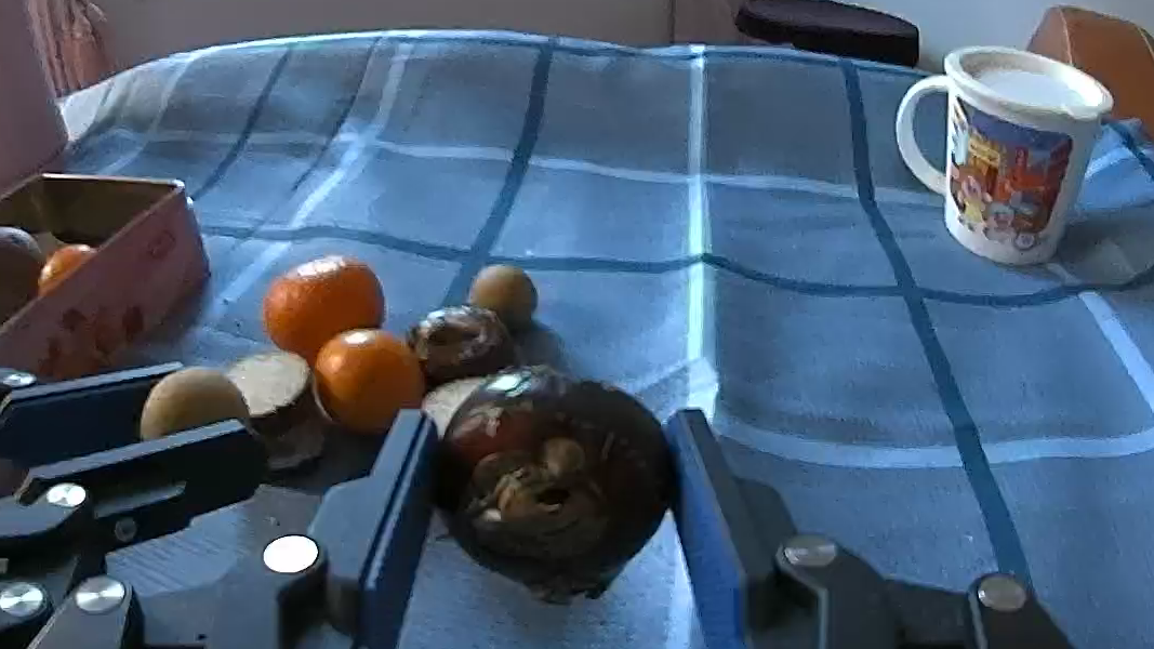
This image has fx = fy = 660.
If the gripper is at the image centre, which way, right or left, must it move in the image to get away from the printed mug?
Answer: left
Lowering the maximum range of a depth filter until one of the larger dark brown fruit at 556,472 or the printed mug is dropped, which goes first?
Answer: the printed mug
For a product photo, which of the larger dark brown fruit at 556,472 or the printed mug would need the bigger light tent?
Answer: the printed mug
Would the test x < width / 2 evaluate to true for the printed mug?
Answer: no
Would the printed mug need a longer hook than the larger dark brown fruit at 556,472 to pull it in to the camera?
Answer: yes
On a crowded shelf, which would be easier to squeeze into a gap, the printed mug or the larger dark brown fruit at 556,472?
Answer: the larger dark brown fruit
